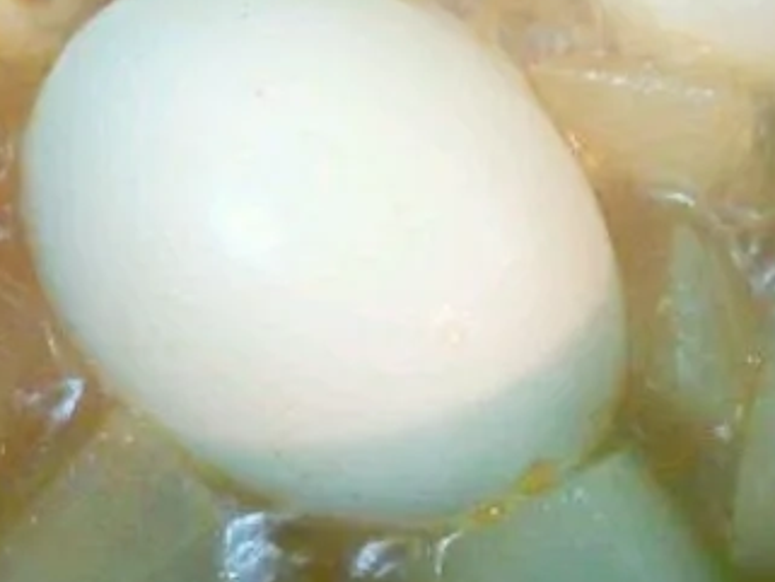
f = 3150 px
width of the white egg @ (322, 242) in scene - 4 cm.
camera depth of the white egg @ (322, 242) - 26 cm.
